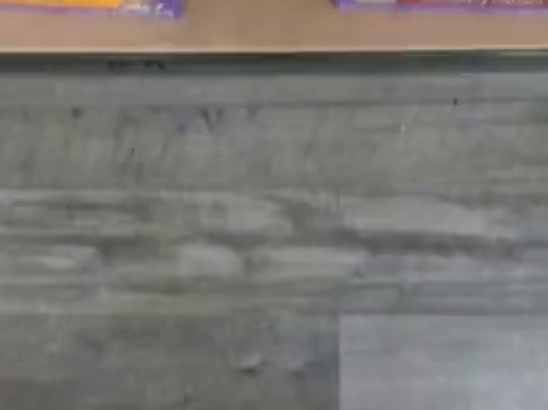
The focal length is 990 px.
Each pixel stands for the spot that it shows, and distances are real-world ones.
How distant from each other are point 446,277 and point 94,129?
22.2cm

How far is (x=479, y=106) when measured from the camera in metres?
0.587

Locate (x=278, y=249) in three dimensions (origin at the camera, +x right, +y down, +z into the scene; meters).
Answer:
(0.003, 0.026, 0.576)

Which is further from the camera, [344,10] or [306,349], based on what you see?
[306,349]

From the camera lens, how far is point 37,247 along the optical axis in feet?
1.882

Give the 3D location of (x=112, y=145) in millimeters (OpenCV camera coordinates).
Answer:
(-95, -35, 581)

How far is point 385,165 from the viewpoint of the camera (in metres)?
0.583

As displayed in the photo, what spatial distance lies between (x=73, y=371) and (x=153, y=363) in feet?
0.156

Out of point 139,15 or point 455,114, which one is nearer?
point 139,15

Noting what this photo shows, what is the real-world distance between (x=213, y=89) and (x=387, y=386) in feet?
0.654

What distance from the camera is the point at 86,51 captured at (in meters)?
0.519

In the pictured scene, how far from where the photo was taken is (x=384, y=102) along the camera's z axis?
0.586 m

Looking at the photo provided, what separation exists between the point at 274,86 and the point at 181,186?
79 mm

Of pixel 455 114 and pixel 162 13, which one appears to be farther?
pixel 455 114

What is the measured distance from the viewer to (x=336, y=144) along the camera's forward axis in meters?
0.583

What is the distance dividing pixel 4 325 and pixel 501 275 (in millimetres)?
289

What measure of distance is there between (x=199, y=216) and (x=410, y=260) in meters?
0.124

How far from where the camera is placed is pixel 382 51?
0.525 m

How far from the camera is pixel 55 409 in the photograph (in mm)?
565

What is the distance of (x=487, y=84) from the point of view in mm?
588

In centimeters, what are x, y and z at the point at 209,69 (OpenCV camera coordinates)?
(-3.8, -7.9, 58.6)
